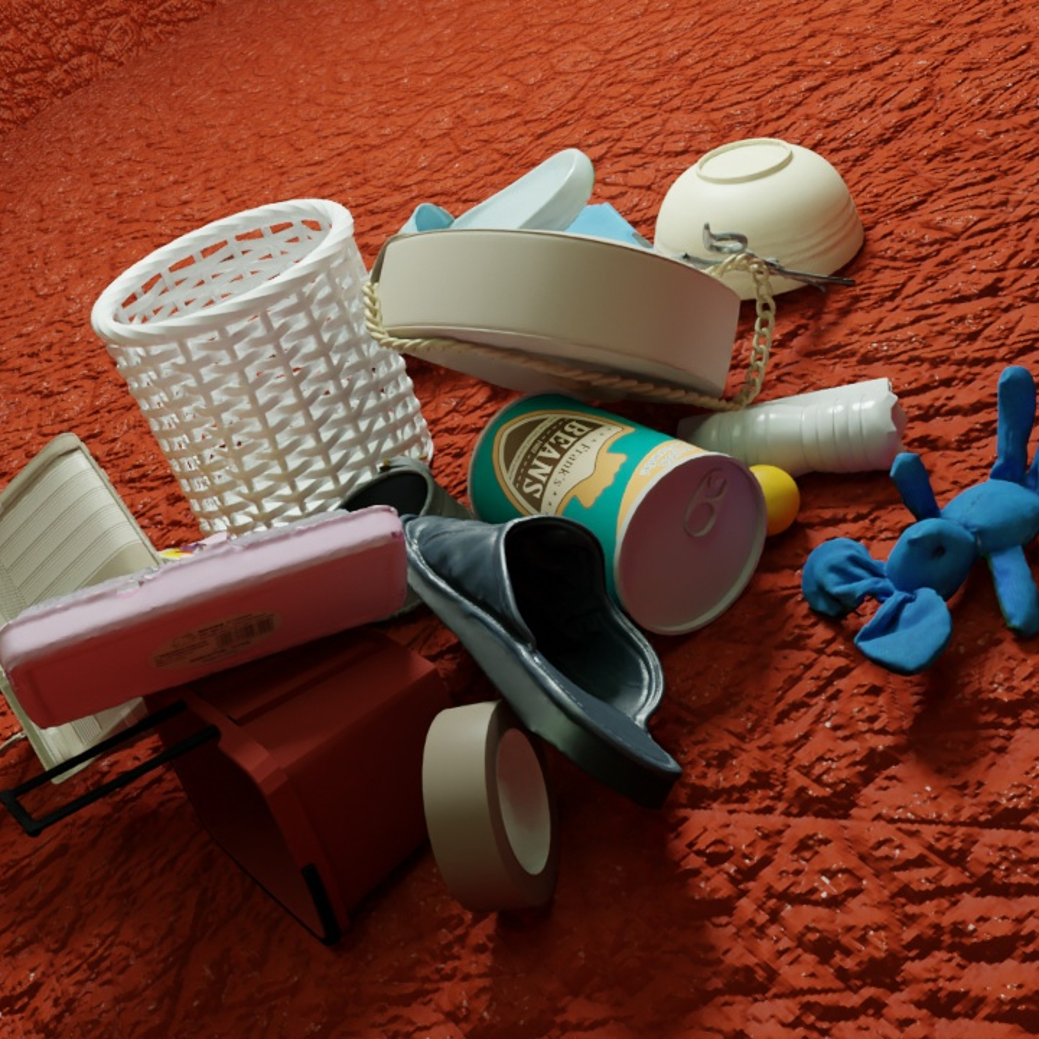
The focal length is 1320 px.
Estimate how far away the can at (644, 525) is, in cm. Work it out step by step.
Endpoints: (495, 414), (746, 586)
Physical size ≈ 17.1 cm
Size in the image = √((746 − 495)² + (586 − 414)²) = 304 px
Depth = focal length × physical size ÷ size in the image = 1320 × 17.1 ÷ 304 = 74.3 cm
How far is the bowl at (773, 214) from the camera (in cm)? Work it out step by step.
Endpoints: (661, 204), (863, 230)
Physical size ≈ 14.8 cm
Size in the image = √((863 − 661)² + (230 − 204)²) = 204 px
Depth = focal length × physical size ÷ size in the image = 1320 × 14.8 ÷ 204 = 95.8 cm
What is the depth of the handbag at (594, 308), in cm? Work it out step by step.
Endpoints: (365, 293), (771, 335)
Physical size ≈ 25.6 cm
Size in the image = √((771 − 365)² + (335 − 293)²) = 408 px
Depth = focal length × physical size ÷ size in the image = 1320 × 25.6 ÷ 408 = 82.8 cm
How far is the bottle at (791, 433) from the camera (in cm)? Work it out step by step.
Endpoints: (676, 436), (894, 392)
Physical size ≈ 12.9 cm
Size in the image = √((894 − 676)² + (436 − 392)²) = 222 px
Depth = focal length × physical size ÷ size in the image = 1320 × 12.9 ÷ 222 = 76.7 cm
